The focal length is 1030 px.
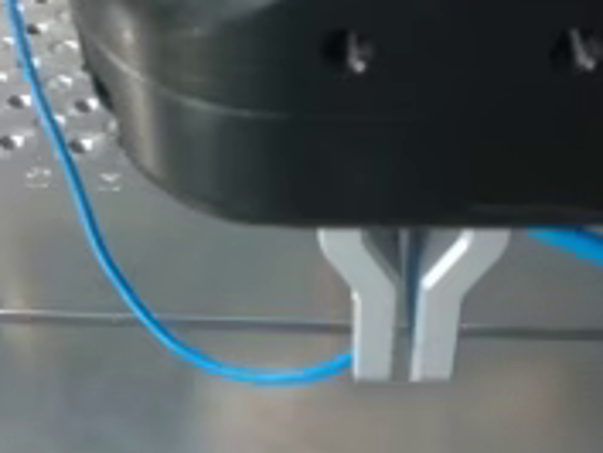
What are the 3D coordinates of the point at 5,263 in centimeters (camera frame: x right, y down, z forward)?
(-7.8, 1.0, 27.5)

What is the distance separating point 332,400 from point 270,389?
1.5cm

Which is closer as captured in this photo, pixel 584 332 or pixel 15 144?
pixel 584 332

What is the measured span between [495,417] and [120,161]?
0.13m

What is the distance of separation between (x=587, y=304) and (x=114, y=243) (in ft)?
0.43

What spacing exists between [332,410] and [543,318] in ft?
0.22

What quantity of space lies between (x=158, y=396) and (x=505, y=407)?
85 mm

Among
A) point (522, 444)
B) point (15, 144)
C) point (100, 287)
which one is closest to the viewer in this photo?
point (522, 444)

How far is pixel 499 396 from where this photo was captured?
0.26m

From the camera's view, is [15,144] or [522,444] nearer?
[522,444]

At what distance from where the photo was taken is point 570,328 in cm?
27.5

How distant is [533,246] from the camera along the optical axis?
298mm

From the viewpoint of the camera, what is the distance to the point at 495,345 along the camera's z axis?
268 mm

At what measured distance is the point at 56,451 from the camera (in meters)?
0.23

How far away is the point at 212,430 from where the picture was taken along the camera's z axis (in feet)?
0.79

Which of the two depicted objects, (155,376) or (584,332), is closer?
(155,376)

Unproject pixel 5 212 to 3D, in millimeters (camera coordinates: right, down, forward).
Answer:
(-82, -4, 289)

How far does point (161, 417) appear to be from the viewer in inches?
9.53

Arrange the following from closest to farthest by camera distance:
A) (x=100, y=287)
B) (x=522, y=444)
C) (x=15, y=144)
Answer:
(x=522, y=444)
(x=100, y=287)
(x=15, y=144)

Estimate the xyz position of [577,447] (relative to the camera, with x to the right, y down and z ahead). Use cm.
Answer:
(6.7, 5.4, 24.6)

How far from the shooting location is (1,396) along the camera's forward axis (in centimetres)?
24.3

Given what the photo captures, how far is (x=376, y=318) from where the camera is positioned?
163 mm

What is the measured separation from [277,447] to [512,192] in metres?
0.16
